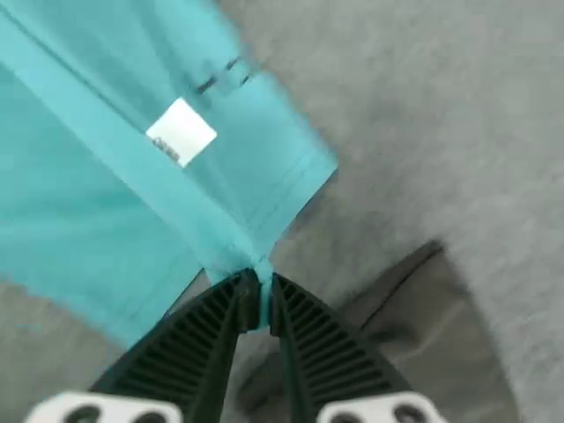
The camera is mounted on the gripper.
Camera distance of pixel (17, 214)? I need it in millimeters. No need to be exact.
181 millimetres.
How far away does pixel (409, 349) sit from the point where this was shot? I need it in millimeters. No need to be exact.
246 millimetres.
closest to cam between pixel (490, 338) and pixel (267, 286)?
Pixel (267, 286).
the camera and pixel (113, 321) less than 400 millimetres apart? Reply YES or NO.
YES.
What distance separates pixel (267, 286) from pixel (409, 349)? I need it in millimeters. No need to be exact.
150 millimetres.
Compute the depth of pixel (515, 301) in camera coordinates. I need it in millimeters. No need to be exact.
308 millimetres.
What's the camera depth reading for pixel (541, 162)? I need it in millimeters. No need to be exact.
297 millimetres.
